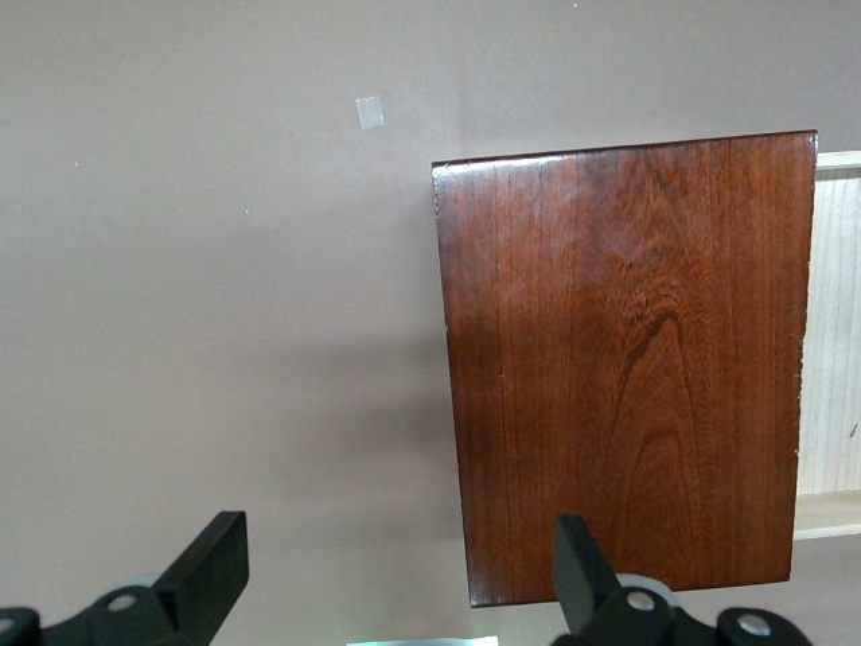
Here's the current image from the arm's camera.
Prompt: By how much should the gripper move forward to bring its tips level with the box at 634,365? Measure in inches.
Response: 8.3 in

